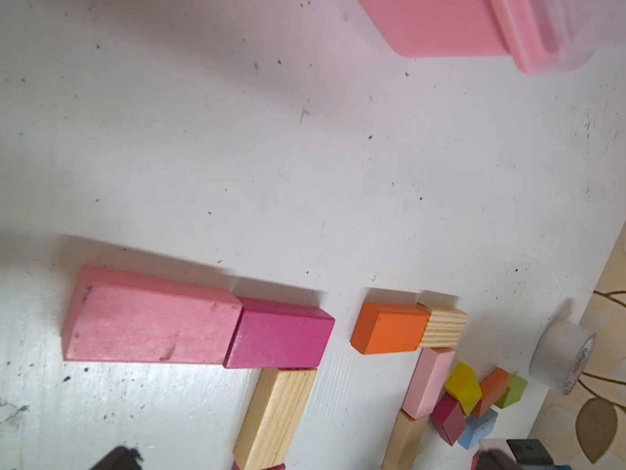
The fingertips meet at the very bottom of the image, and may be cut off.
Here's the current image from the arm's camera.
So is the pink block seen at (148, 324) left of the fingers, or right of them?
left
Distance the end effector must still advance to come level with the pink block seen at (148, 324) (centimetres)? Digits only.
4.5
